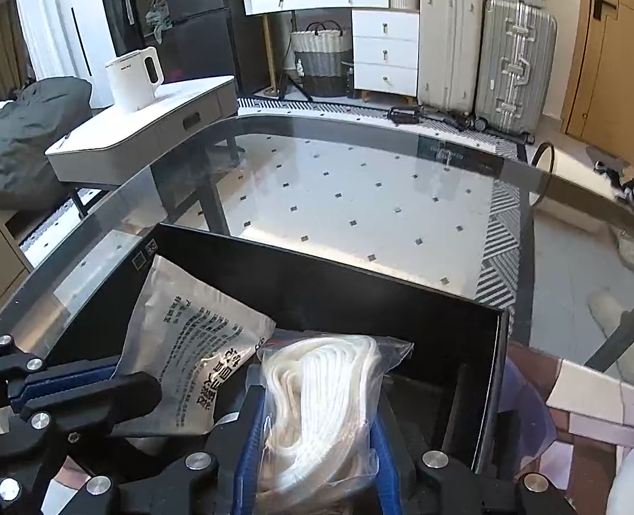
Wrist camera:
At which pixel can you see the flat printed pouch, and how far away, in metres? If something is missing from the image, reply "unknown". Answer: [185, 341], 0.139 m
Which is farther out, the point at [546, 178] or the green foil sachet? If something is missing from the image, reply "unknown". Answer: unknown
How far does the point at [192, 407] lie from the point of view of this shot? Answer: 0.139 m.
